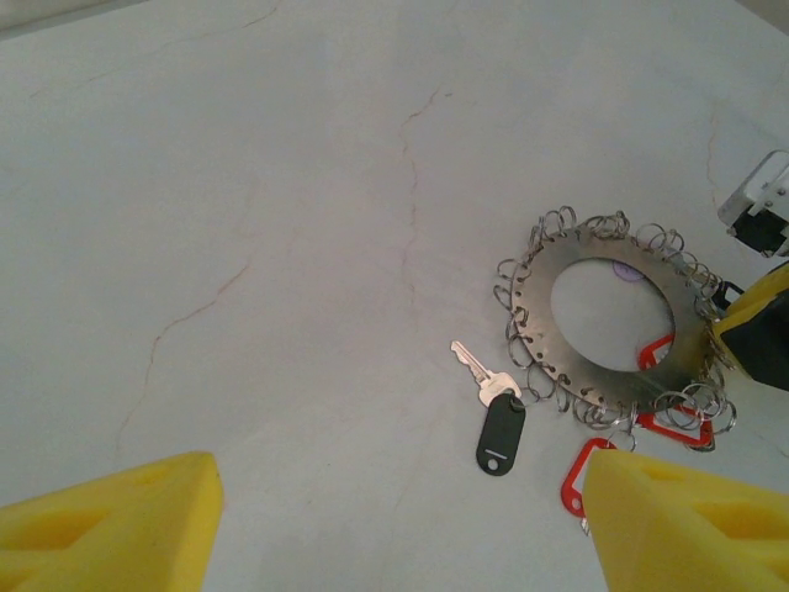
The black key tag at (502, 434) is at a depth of 0.281 m.
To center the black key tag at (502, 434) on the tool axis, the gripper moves 0.060 m right and 0.123 m down.
